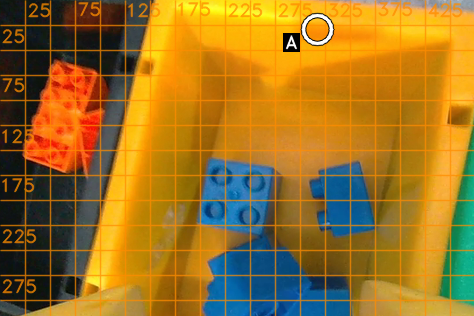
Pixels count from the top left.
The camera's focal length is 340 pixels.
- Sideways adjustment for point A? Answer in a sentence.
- Measured left/right from the fingertips, point A sits 0.025m right.
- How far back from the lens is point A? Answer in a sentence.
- From the viewpoint of this photo, point A is 0.125m away.
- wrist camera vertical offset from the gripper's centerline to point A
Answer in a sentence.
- On the wrist cam picture, point A is away from where the fingers aim, vertically, by 0.065m up.
